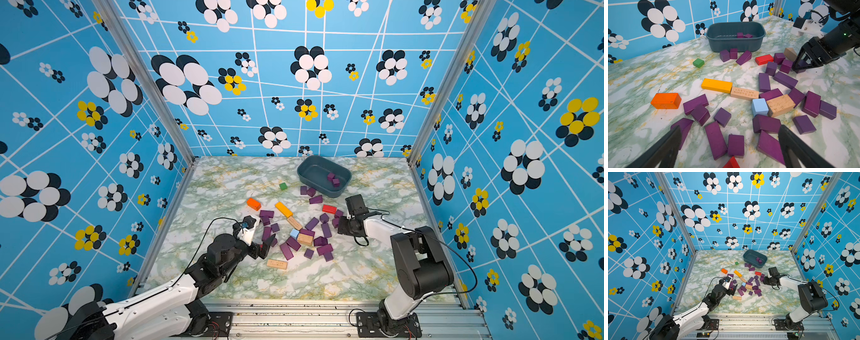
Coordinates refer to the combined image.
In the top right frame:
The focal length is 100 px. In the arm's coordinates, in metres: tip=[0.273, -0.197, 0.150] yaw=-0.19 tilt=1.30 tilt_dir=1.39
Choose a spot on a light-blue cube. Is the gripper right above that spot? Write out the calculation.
Light-blue cube: pixel (760, 107)
Spot straight below the gripper: (730, 156)
Gap right in the picture ≈ 0.069 m
Gap up in the picture ≈ 0.085 m
Picture right, in the arm's axes = (cos(yaw), sin(yaw)) = (cos(-0.19), sin(-0.19)) = (0.982, -0.189)
Picture up, in the arm's axes = (-sin(yaw), cos(yaw)) = (0.189, 0.982)
Move = gap right * picture right + gap up * picture up = 0.069 * (0.982, -0.189) + 0.085 * (0.189, 0.982) = (0.084, 0.070) m
Goal = tip + move = (0.273, -0.197) + (0.084, 0.070) = (0.357, -0.127) m
Distance to move = sqrt(0.084^2 + 0.070^2) = 0.109 m
Lined up (within 0.02 m)? 0.109 >= 0.02, so no
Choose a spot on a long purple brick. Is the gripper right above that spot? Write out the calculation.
Long purple brick: pixel (716, 139)
Spot straight below the gripper: (730, 156)
Gap right in the picture ≈ -0.029 m
Gap up in the picture ≈ 0.028 m
Picture right, in the arm's axes = (cos(yaw), sin(yaw)) = (cos(-0.19), sin(-0.19)) = (0.982, -0.189)
Picture up, in the arm's axes = (-sin(yaw), cos(yaw)) = (0.189, 0.982)
Move = gap right * picture right + gap up * picture up = -0.029 * (0.982, -0.189) + 0.028 * (0.189, 0.982) = (-0.023, 0.033) m
Goal = tip + move = (0.273, -0.197) + (-0.023, 0.033) = (0.250, -0.164) m
Distance to move = sqrt((-0.023)^2 + 0.033^2) = 0.040 m
Lined up (within 0.02 m)? 0.040 >= 0.02, so no
